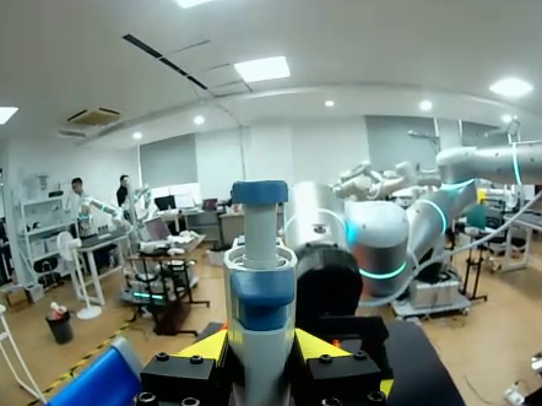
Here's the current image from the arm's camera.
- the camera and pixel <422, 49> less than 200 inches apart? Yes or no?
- yes
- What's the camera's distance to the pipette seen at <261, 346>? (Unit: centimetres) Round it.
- 8 centimetres
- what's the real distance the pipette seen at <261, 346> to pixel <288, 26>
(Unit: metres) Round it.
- 2.52 metres
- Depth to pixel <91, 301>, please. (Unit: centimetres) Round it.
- 248 centimetres
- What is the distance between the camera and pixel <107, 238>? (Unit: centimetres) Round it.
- 280 centimetres
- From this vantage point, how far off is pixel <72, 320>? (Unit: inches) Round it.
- 79 inches
